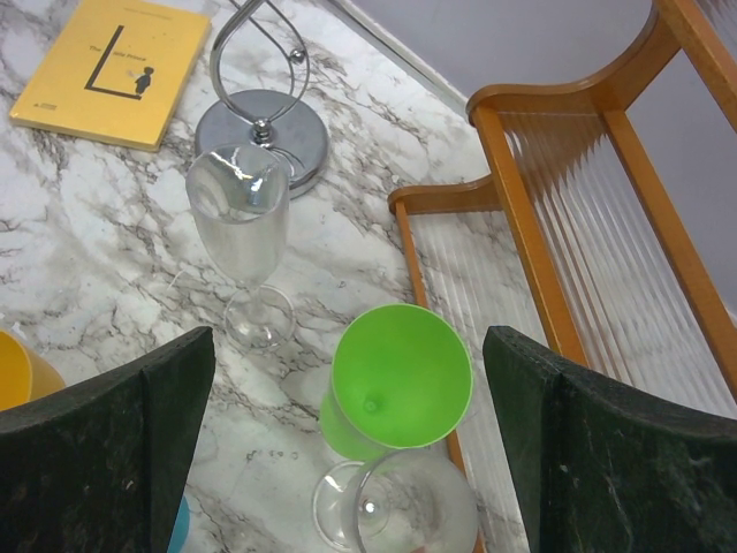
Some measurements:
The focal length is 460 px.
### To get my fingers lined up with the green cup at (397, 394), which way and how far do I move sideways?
Right: 2.9 centimeters

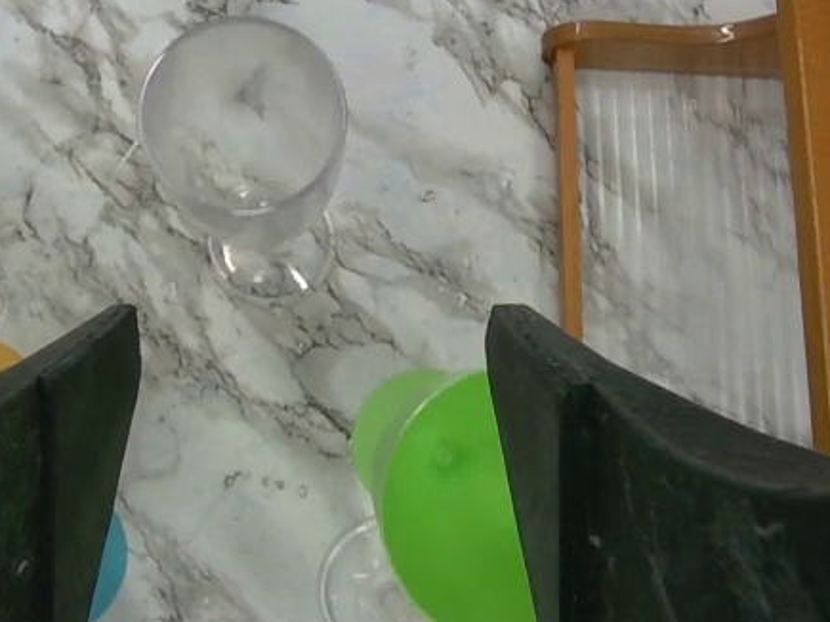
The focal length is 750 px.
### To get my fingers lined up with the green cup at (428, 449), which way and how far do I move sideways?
Right: 3.2 centimeters

